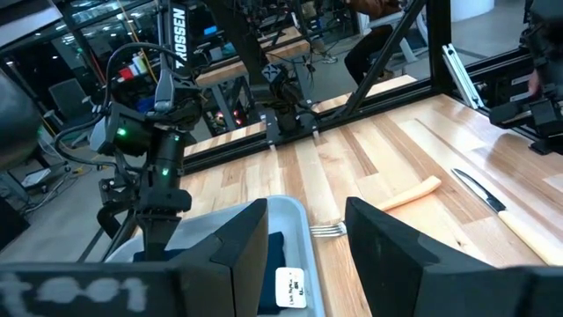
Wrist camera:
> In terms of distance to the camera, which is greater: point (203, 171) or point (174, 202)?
point (203, 171)
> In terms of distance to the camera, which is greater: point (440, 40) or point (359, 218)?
point (440, 40)
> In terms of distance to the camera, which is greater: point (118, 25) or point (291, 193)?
point (118, 25)
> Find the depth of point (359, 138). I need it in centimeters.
61 cm
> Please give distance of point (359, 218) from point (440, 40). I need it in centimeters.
65 cm
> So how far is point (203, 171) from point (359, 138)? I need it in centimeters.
38 cm
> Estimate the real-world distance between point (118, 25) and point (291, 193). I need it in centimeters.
489 cm
